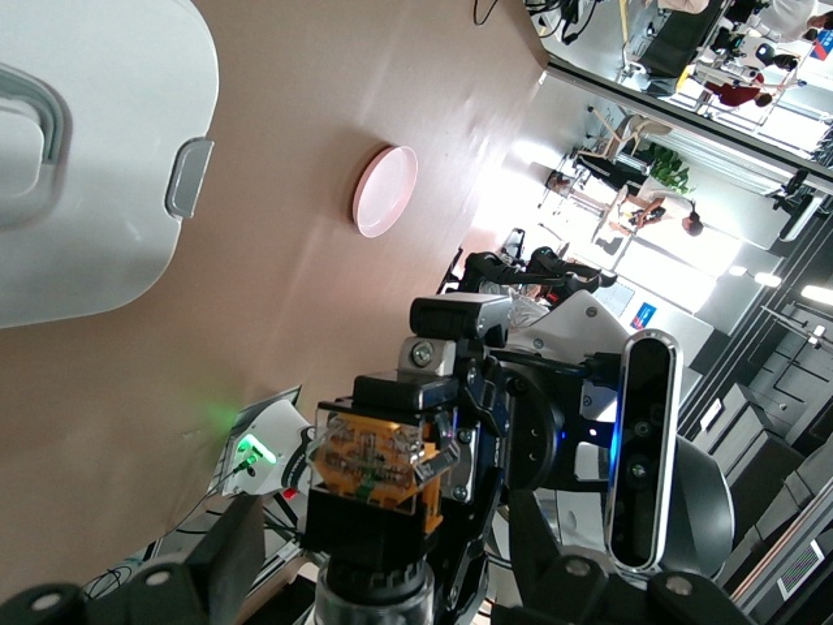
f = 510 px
TCP to the switch near (375,462) along tool axis (m): 0.011
Cam view up-or-down from the gripper's centerline for the switch near (375,462): up
